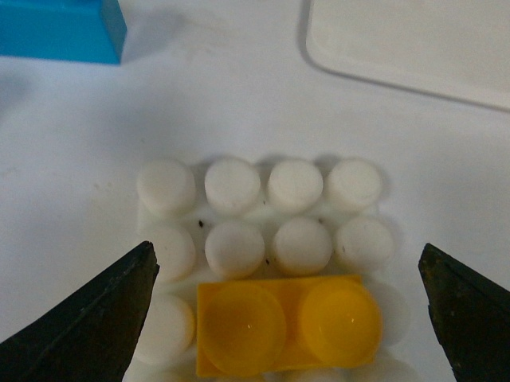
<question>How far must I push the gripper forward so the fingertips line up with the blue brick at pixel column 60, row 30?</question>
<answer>116 millimetres</answer>
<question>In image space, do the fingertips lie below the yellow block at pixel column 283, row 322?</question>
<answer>no</answer>
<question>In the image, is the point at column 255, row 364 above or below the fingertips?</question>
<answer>below</answer>
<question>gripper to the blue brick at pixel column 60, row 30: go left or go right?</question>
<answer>left</answer>
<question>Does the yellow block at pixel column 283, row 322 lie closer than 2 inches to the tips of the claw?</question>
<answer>yes</answer>
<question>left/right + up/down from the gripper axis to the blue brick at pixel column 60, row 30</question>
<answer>left by 117 millimetres, up by 59 millimetres</answer>
